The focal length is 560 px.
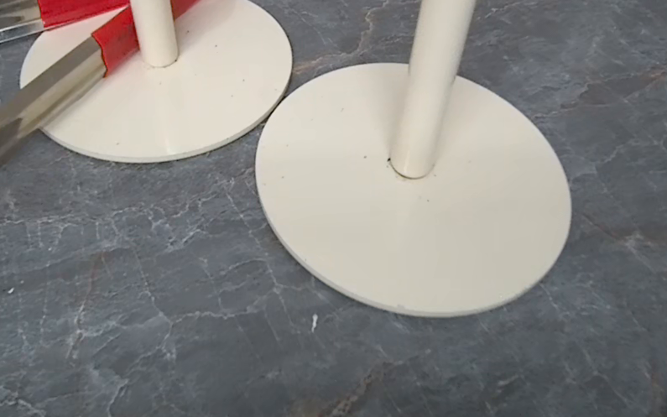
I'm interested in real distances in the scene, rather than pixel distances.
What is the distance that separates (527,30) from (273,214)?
0.653ft

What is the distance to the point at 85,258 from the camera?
0.719 feet

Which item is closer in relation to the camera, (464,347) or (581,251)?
(464,347)

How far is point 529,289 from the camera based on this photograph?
0.226m

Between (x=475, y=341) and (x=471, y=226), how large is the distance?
0.046 metres

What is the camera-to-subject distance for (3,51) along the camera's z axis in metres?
0.290

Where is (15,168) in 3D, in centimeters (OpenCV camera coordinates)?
(-14.1, -1.7, 24.4)

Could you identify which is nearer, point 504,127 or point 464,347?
point 464,347

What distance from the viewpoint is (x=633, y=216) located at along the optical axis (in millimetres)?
252

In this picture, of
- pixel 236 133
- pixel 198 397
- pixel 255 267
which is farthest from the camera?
pixel 236 133

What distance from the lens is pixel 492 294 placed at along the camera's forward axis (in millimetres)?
219

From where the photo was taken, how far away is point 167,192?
0.241 m

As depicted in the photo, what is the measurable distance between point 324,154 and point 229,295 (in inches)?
2.97

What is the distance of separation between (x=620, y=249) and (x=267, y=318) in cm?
14.8

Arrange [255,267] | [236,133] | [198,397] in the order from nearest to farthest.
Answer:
[198,397] < [255,267] < [236,133]

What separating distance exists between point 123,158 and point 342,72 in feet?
0.380

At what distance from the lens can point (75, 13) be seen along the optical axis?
294 millimetres

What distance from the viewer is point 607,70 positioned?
1.029 ft

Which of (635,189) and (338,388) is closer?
(338,388)

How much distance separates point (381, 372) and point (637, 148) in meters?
0.171

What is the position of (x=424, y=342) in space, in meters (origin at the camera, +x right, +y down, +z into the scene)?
(0.032, 0.044, 0.210)

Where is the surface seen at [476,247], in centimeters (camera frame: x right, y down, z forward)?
(5.7, 1.3, 23.1)

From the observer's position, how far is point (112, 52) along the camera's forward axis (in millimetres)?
265
